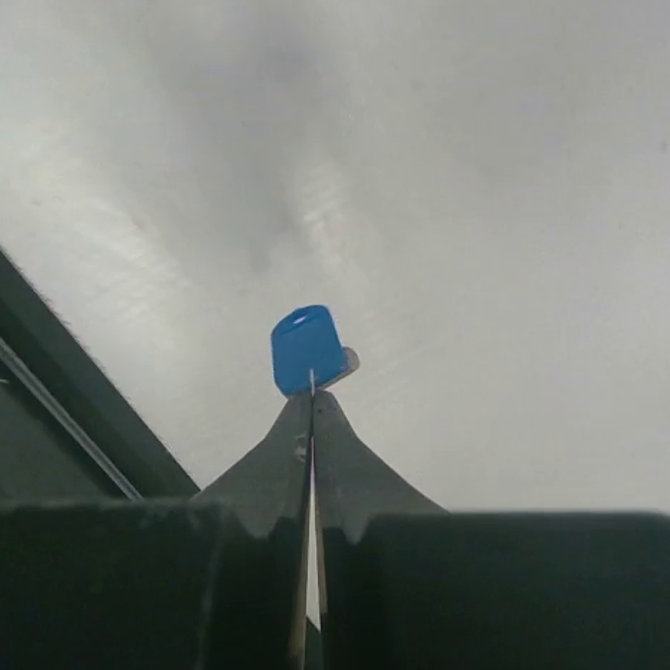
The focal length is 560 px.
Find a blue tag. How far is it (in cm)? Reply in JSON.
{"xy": [307, 347], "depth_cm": 16.6}
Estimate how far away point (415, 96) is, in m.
0.215
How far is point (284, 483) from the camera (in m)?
0.084
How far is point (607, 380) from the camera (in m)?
0.284
